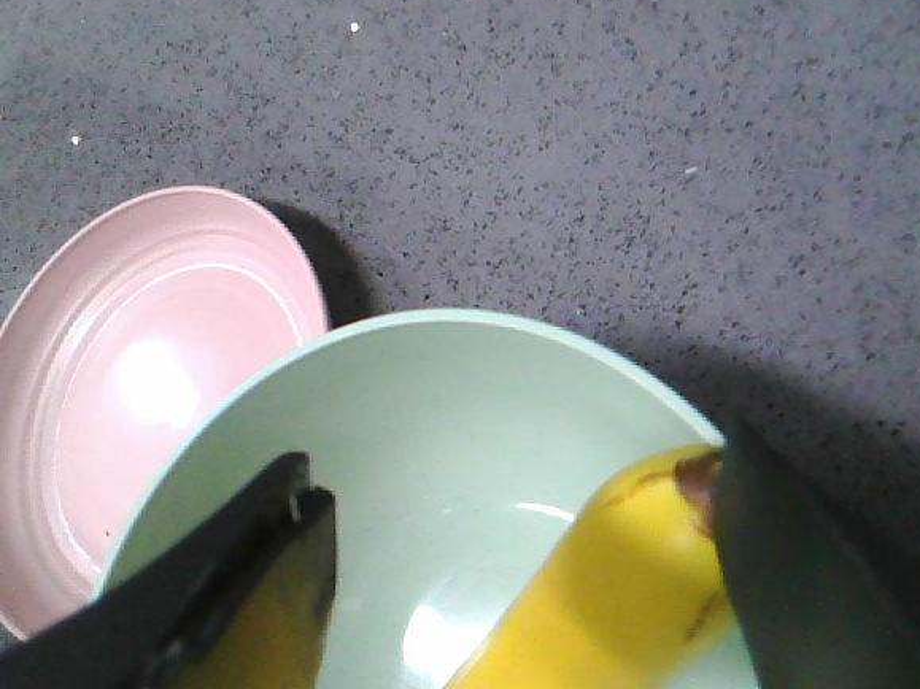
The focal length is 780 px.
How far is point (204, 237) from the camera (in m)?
0.358
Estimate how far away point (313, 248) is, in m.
0.346
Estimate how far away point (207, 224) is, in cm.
35.4
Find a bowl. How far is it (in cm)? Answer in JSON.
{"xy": [428, 404], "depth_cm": 23.1}
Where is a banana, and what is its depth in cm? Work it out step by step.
Position in the image: (637, 580)
Edges: (554, 548), (695, 658)
Size in the image = sqrt((695 - 554)**2 + (658 - 548)**2) = 179 px
Real size ~ 3.6 cm
Depth = focal length * real size / size in the image = 780 * 3.6 / 179 = 15.7 cm
